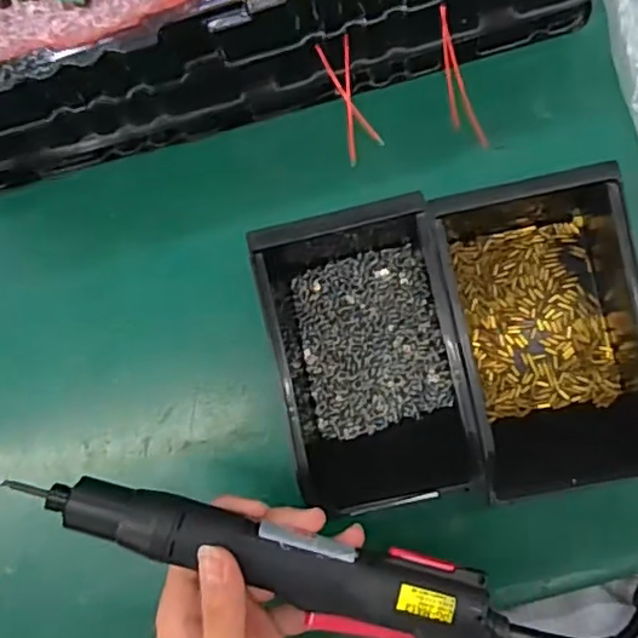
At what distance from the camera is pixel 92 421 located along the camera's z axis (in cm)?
49.2

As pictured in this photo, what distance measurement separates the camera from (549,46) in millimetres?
449

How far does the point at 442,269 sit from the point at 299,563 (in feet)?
0.566

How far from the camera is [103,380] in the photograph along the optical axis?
19.54 inches

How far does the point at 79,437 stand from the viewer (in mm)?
488

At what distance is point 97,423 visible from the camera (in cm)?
49.0

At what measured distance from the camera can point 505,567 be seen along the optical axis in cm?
42.1

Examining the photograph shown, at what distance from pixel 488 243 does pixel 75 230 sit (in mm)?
303

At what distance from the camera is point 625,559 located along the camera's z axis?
1.376 feet

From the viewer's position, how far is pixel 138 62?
0.396m

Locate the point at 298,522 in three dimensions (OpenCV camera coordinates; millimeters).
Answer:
(-10, 107, 362)

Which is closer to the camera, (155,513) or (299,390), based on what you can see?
(155,513)

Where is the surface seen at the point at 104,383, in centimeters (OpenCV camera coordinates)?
(-15.1, 4.5, 49.6)

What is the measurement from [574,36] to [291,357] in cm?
28.8

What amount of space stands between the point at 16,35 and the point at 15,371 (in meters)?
0.230

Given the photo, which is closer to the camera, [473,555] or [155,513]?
[155,513]

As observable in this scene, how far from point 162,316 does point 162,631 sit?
21.9cm

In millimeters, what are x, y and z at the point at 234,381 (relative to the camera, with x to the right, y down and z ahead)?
(-58, 44, 479)

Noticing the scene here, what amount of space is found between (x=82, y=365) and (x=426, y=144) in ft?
0.959

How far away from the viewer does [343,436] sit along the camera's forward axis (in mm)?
438
